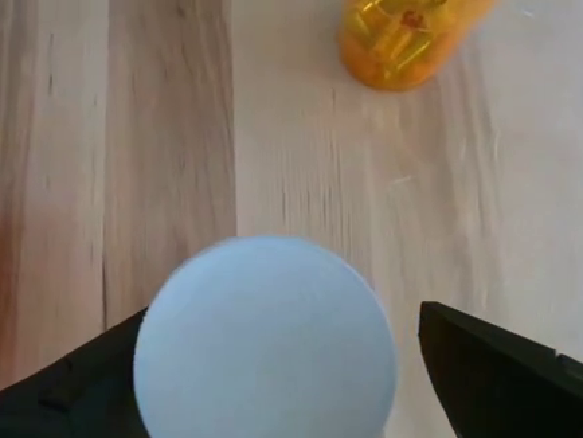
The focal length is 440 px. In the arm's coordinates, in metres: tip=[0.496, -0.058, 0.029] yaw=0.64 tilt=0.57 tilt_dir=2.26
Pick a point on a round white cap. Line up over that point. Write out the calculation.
Round white cap: at (266, 359)
Where the gripper would land: (305, 316)
Error right in the picture ≈ -0.008 m
Error up in the picture ≈ -0.009 m
Picture right, in the arm's axes = (cos(yaw), sin(yaw)) = (cos(0.64), sin(0.64)) = (0.802, 0.597)
Picture up, in the arm's axes = (-sin(yaw), cos(yaw)) = (-0.597, 0.802)
Move = error right × picture right + error up × picture up = -0.008 × (0.802, 0.597) + (-0.009) × (-0.597, 0.802) = (-0.001, -0.012) m
Target = tip + move = (0.496, -0.058) + (-0.001, -0.012) = (0.495, -0.070) m
Length of the move = √((-0.001)² + (-0.012)²) = 0.012 m
Lined up before moving (within 0.02 m)? 0.012 < 0.02, so yes
